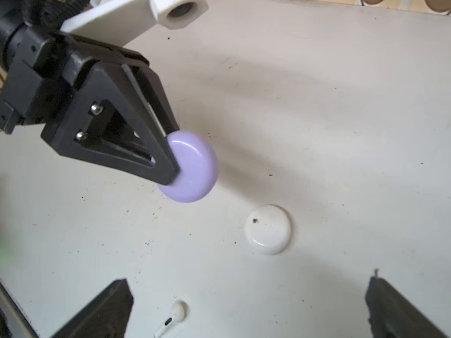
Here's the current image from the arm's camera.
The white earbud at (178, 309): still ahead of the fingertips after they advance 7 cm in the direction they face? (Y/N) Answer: Y
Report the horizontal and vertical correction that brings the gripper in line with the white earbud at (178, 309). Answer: The offset is 6.7 cm left and 16.0 cm down.
